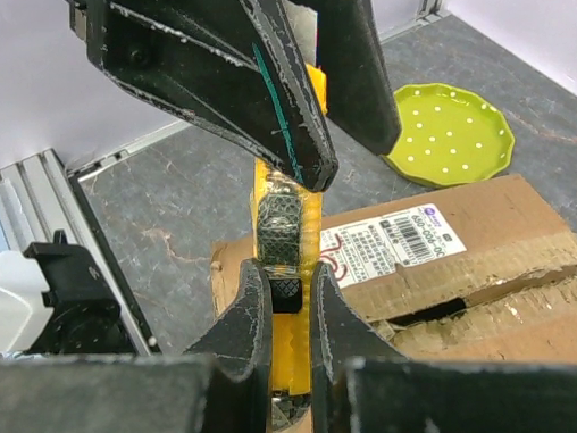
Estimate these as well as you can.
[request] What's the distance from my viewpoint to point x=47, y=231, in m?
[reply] Approximately 0.556 meters.
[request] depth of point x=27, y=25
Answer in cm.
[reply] Approximately 50.7 centimeters.
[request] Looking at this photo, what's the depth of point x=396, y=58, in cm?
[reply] Approximately 73.6 centimeters.
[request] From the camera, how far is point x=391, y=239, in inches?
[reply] Approximately 12.4 inches.
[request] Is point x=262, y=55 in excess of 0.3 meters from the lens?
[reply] No.
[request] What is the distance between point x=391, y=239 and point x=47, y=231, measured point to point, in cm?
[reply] Approximately 44.3 centimeters.
